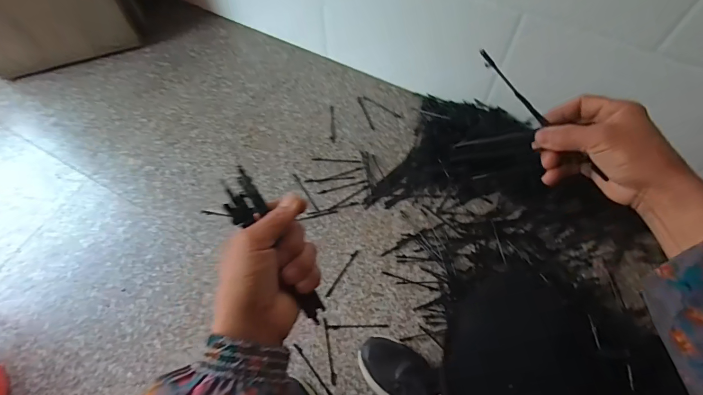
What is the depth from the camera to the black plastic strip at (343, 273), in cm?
78.7
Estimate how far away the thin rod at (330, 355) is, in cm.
71.5
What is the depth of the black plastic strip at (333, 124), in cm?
97.0
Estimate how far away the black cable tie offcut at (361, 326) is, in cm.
73.3
